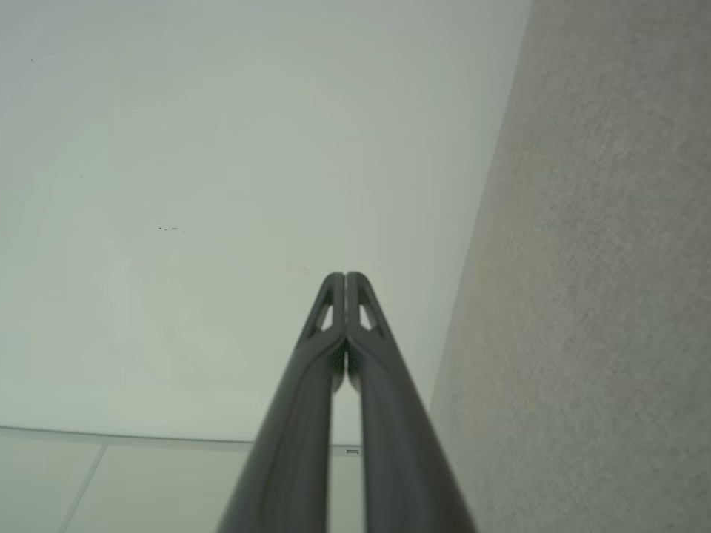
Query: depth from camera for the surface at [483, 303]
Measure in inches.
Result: 14.2
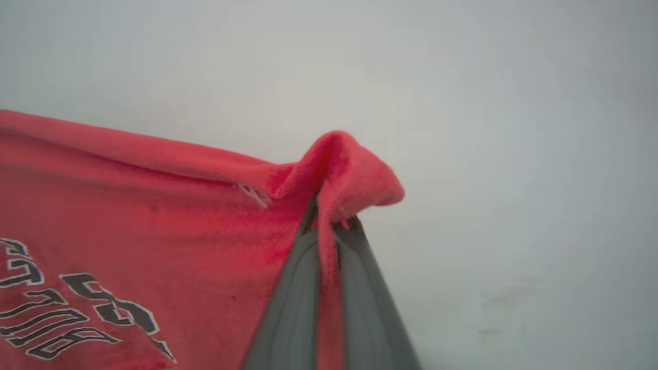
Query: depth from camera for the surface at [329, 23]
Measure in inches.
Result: 13.0
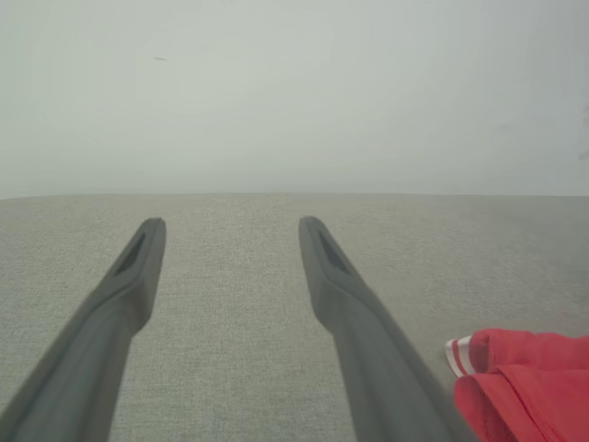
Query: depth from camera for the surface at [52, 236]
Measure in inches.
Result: 13.1
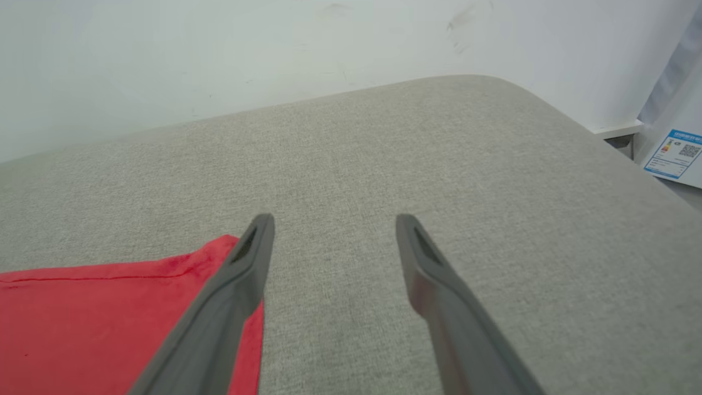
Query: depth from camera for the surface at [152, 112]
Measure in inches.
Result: 19.7
